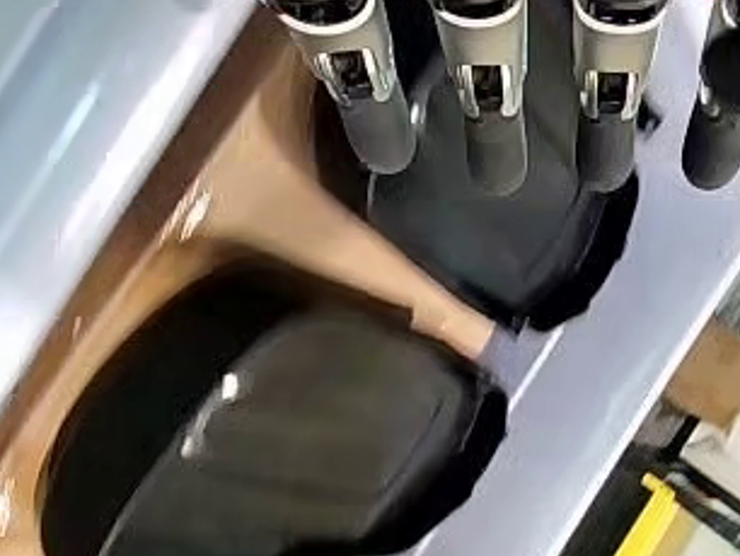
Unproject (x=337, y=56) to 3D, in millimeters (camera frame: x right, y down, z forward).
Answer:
(-5, -39, 143)

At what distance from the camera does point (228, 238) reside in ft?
1.13

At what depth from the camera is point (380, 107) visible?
0.522ft

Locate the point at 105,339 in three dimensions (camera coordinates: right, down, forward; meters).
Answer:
(-0.103, 0.026, 0.335)

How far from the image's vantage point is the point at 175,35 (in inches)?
8.28

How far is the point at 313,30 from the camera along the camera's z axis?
0.442 feet

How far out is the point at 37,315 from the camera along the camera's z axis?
225mm

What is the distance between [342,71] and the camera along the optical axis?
0.15 m

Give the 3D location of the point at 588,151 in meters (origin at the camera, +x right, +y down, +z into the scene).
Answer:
(0.051, -0.030, 0.173)

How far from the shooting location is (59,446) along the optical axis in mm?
342

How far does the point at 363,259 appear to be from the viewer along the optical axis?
393mm

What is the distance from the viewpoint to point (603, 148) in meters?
0.17
